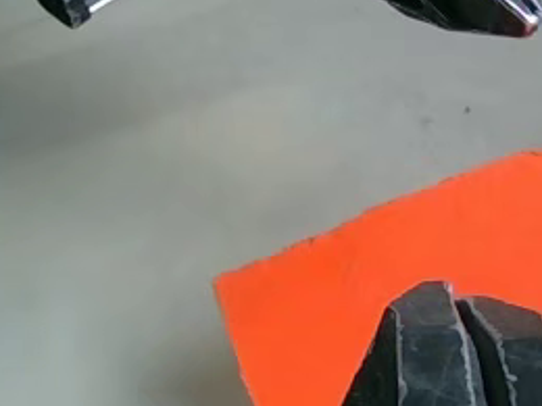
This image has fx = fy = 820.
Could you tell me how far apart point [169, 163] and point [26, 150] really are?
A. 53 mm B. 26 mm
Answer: A. 53 mm
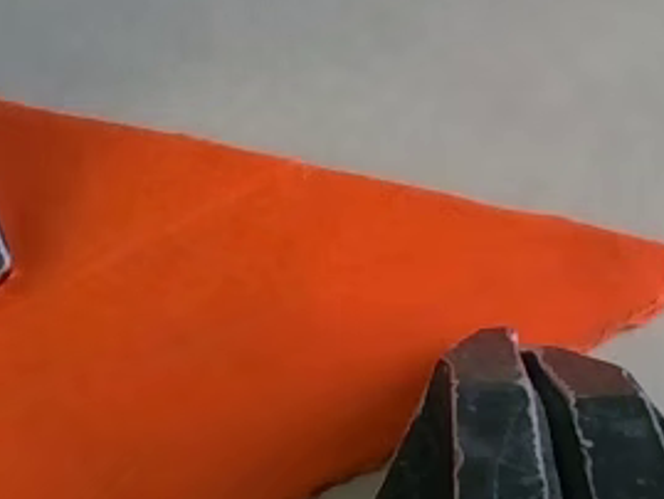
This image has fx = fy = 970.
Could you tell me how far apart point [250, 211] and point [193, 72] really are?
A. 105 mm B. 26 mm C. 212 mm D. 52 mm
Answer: B. 26 mm
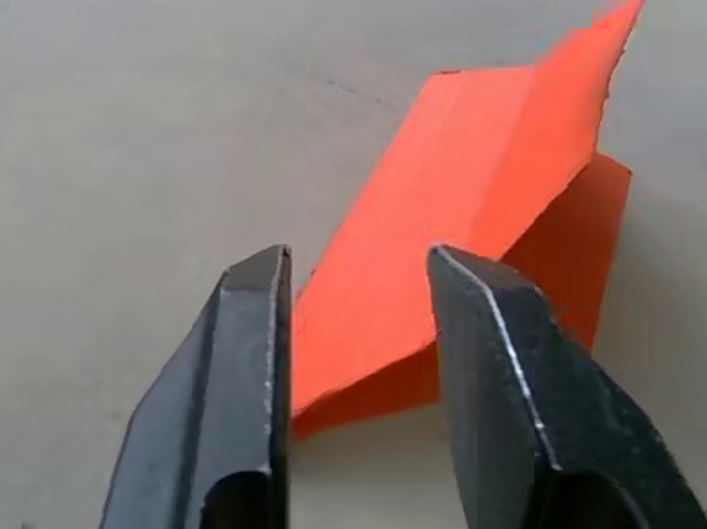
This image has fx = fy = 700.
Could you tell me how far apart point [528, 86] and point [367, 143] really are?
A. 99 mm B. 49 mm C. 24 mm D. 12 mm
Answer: B. 49 mm
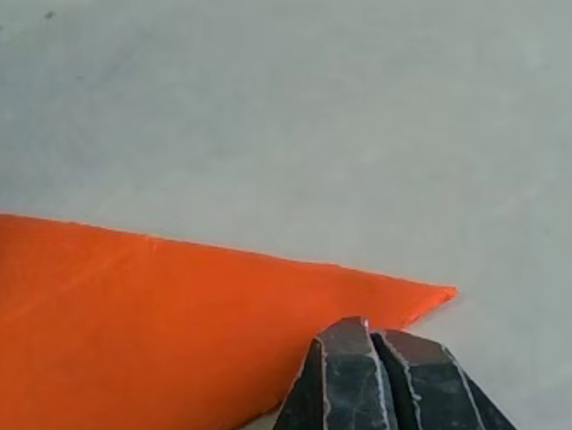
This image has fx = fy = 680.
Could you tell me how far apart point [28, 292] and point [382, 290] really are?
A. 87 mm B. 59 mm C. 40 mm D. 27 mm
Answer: B. 59 mm
